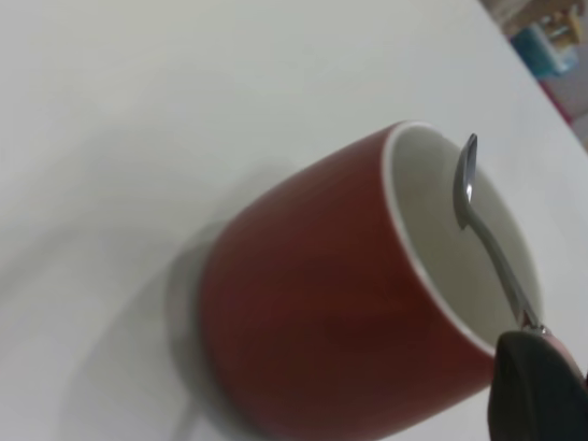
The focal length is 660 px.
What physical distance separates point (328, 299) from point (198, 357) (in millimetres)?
64

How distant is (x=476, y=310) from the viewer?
0.697 ft

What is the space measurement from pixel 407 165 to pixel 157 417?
0.367 ft

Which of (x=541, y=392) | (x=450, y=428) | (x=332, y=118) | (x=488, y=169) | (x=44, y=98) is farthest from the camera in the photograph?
(x=488, y=169)

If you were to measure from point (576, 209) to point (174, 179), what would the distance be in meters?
0.480

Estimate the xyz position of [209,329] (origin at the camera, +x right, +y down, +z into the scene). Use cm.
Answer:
(-2.7, 3.5, 21.3)

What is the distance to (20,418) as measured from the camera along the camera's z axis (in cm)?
17.3

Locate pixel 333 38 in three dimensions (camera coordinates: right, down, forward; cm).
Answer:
(2.4, -11.2, 40.7)

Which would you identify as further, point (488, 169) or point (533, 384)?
point (488, 169)

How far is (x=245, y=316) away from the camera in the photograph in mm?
198

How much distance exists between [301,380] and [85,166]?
0.103 m

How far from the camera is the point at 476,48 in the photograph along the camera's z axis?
61.4 centimetres

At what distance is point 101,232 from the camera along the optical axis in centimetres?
21.8

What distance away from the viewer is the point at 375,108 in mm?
404

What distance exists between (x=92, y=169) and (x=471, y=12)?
1.726 feet

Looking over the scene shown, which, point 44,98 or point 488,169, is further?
point 488,169

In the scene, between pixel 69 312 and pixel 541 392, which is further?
pixel 69 312

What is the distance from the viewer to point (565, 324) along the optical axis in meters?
0.468

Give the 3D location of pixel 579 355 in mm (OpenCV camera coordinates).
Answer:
(201, 95, 461)

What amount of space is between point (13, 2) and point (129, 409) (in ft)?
0.483

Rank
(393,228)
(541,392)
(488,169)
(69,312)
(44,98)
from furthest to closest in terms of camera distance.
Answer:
(488,169) > (44,98) > (69,312) > (393,228) > (541,392)

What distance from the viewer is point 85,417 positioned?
7.29 inches

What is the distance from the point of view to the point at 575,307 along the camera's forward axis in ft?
1.638
